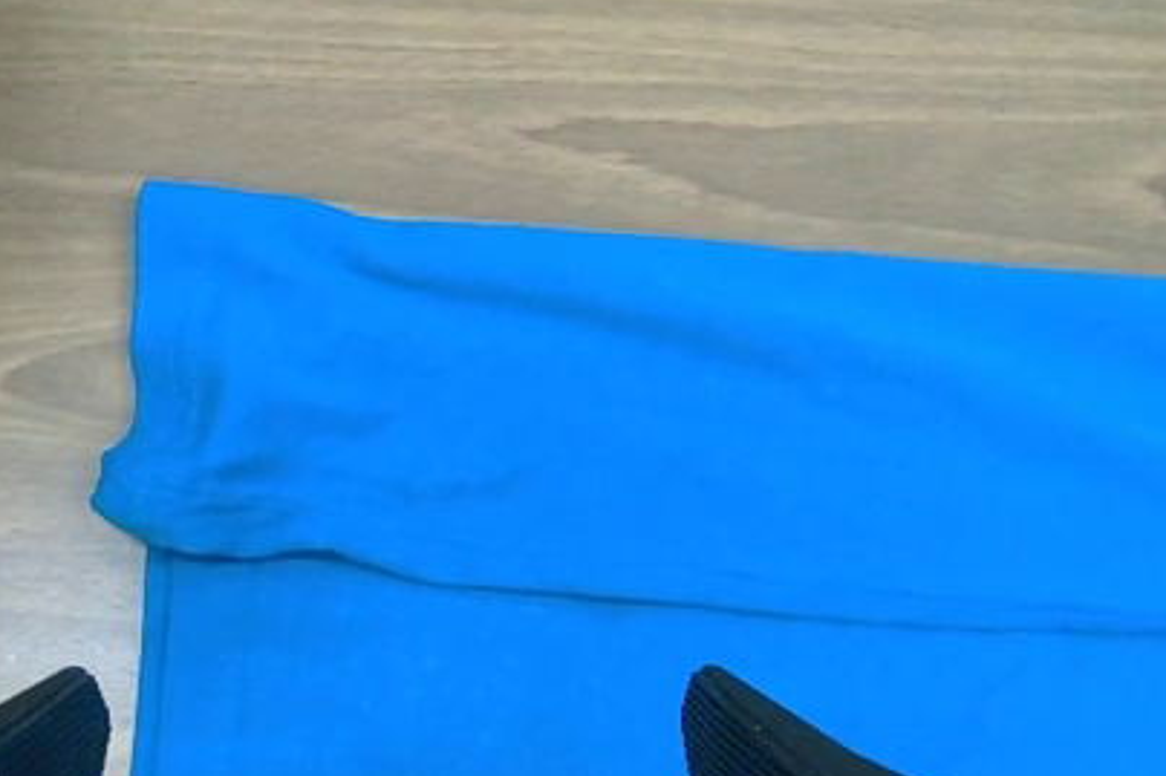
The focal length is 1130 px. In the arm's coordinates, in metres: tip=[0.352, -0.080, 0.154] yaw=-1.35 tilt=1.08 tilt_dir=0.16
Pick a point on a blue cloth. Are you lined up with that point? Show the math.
Blue cloth: at (463, 483)
Going straight down, the gripper lands at: (352, 721)
Gap right in the picture ≈ 0.029 m
Gap up in the picture ≈ 0.062 m
Picture right, in the arm's axes = (cos(yaw), sin(yaw)) = (cos(-1.35), sin(-1.35)) = (0.219, -0.976)
Picture up, in the arm's axes = (-sin(yaw), cos(yaw)) = (0.976, 0.219)
Move = gap right × picture right + gap up × picture up = 0.029 × (0.219, -0.976) + 0.062 × (0.976, 0.219) = (0.067, -0.015) m
Goal = tip + move = (0.352, -0.080) + (0.067, -0.015) = (0.419, -0.095) m
Distance to move = √(0.067² + (-0.015)²) = 0.069 m
Lined up (within 0.02 m)? 0.069 ≥ 0.02, so no
